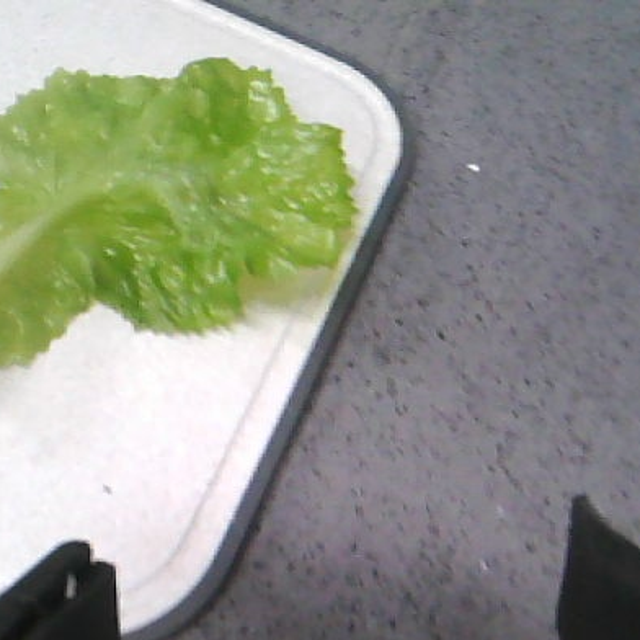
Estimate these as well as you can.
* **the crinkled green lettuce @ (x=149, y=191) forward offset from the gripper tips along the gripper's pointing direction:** 15.9cm
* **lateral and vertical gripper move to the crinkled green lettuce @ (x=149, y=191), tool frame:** Left: 5.8cm, up: 3.5cm
